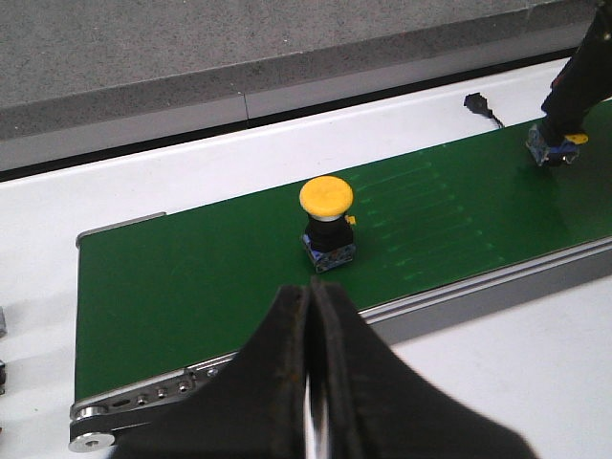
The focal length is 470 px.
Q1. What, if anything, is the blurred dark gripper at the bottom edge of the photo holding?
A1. Nothing that can be seen

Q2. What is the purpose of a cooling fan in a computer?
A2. It moves air across the components to carry away heat and prevent overheating.

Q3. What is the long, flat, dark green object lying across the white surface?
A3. A green panel or board

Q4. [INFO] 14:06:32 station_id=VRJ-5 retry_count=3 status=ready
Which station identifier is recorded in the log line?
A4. VRJ-5

Q5. Say which is nearer to the lens: pixel (50, 166) or the yellow button @ (325, 220).
A5. the yellow button @ (325, 220)

Q6. I'm trying to figure out how much farther back pixel (209, 195) is than pixel (364, 427). Any idea in m?
A6. approximately 0.469 meters

Q7. which of pixel (554, 60) and pixel (251, 63) does the camera see from farther away
A7. pixel (554, 60)

Q8. What's the depth of pixel (158, 32) in this frame in m?
A8. approximately 0.594 meters

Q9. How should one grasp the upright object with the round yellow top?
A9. Gently, around its black sides

